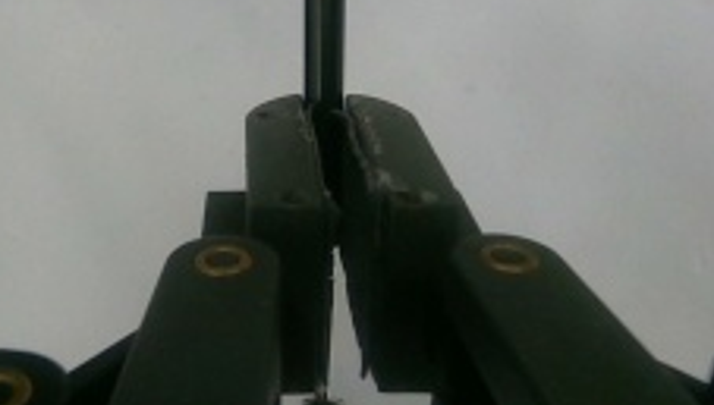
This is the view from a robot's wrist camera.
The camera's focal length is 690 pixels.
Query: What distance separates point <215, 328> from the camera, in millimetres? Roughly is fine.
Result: 61 mm
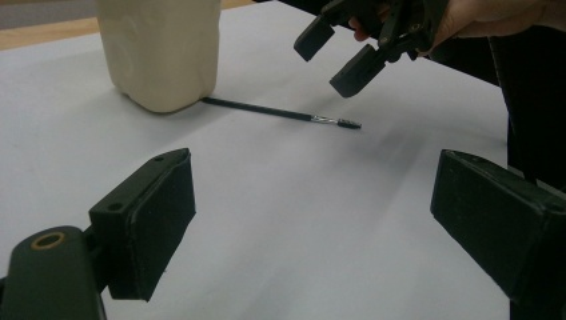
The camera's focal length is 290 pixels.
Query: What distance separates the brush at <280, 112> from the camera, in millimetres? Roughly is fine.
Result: 309 mm
